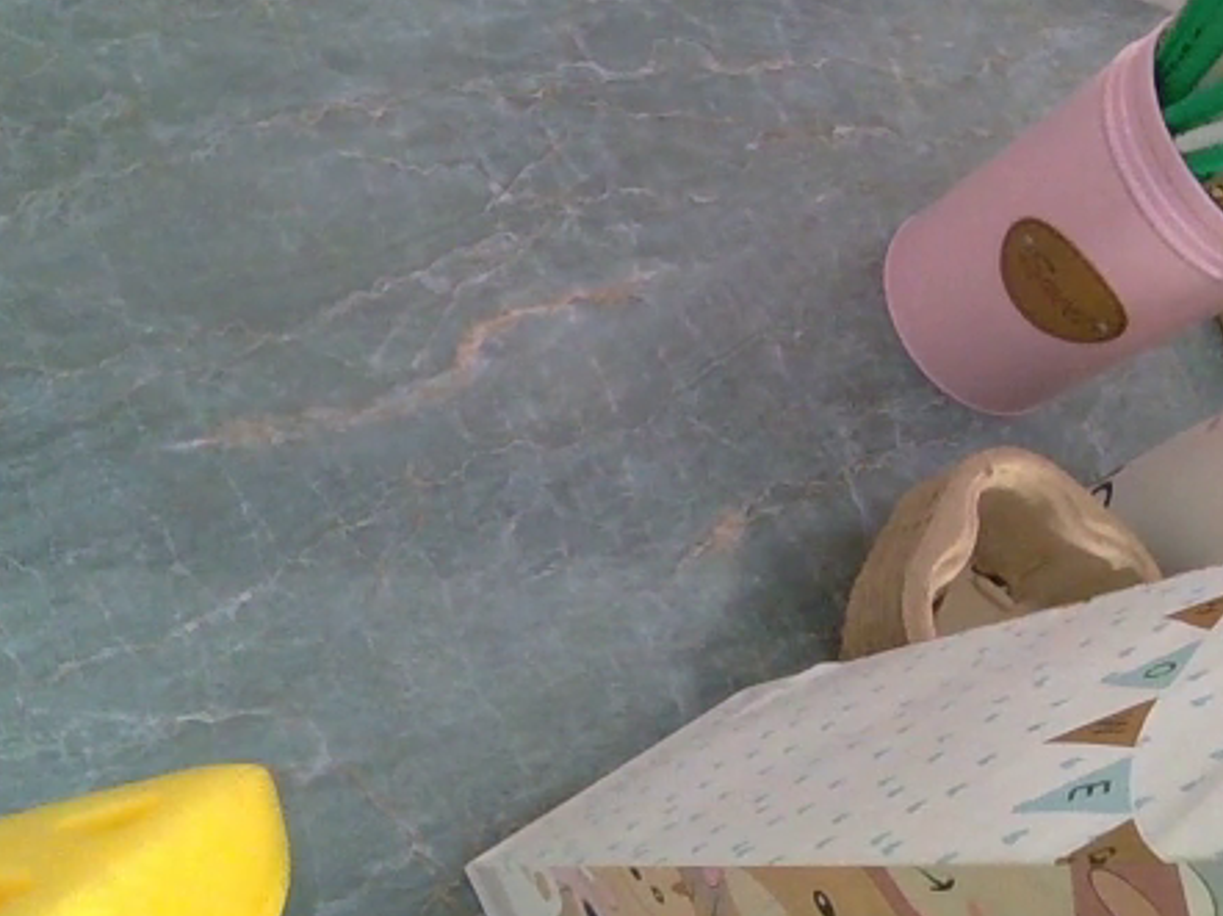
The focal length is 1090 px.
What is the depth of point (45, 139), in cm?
33.5
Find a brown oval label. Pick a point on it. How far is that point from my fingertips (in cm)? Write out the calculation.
Where the fingertips would meet: at (766, 787), depth ~ 9.4 cm
Brown oval label: at (1058, 286), depth ~ 41.0 cm
Forward = object depth - fingertip depth = 41.0 - 9.4 = 31.6 cm
Right of the fingertips ~ 11.4 cm
Down from the fingertips ~ -7.2 cm
Distance = sqrt(forward**2 + right**2 + down**2) = sqrt(31.6**2 + 11.4**2 + (-7.2)**2) = 34.4 cm
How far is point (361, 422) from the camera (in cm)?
35.0
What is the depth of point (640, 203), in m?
0.438
